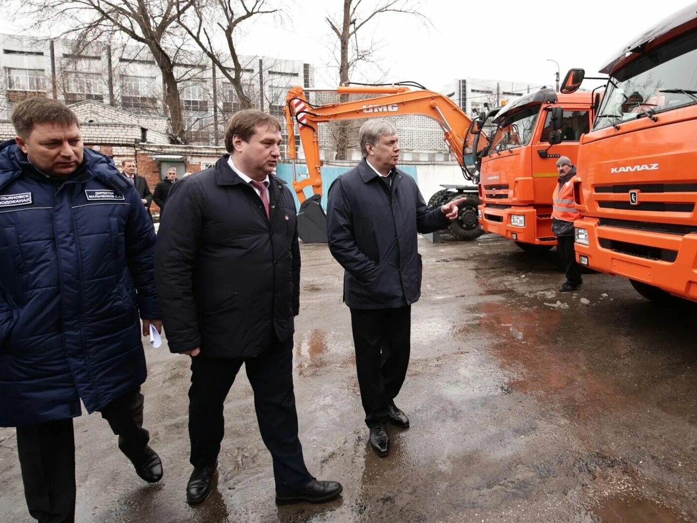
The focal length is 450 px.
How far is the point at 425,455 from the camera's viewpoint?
8.25ft

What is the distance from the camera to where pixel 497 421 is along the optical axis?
283 centimetres

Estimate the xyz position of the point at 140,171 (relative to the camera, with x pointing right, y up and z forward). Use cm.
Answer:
(-761, 328, 1662)

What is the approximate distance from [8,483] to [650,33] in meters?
5.54

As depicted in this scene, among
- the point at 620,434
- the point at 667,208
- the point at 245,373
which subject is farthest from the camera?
the point at 245,373

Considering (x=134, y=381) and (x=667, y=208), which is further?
(x=667, y=208)

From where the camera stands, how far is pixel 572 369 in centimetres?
352

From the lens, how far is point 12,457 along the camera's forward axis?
8.95 feet

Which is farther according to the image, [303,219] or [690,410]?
[303,219]

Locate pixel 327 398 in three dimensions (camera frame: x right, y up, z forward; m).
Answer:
(-0.15, -1.00, 3.28)

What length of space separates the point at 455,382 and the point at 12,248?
9.40ft

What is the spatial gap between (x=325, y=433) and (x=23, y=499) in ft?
5.27

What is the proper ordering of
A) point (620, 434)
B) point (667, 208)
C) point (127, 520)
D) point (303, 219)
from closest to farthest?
point (127, 520) < point (620, 434) < point (667, 208) < point (303, 219)

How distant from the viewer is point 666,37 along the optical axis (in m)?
3.54

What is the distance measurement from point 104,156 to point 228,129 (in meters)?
0.61

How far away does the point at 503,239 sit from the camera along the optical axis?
10.6 m

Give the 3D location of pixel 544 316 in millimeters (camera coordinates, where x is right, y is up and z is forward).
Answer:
(2143, -604, 4810)

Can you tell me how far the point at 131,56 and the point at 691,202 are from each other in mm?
31522

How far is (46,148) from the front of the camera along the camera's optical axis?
1.82 m

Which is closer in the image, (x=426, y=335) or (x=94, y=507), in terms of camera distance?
(x=94, y=507)

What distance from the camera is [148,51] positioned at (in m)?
23.1

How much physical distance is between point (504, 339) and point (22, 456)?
367cm

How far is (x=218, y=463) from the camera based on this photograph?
2.55 meters
